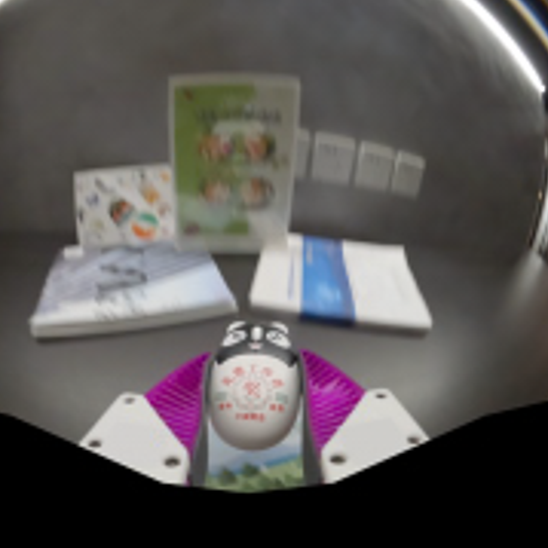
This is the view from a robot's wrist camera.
nearer item, the point at (x=252, y=142) vs the point at (x=56, y=411) - the point at (x=56, y=411)
nearer item, the point at (x=390, y=182) vs the point at (x=466, y=304) - the point at (x=466, y=304)
the point at (x=329, y=65) depth from viewpoint - 15.7 inches
sensor-to-point at (x=316, y=313) distance - 14.8 inches
distance the point at (x=329, y=65) to the point at (x=56, y=411) - 27.4 inches
viewer distance to the point at (x=120, y=130) - 16.0 inches
the point at (x=316, y=313) to the point at (x=466, y=304) straight line - 14.7 inches
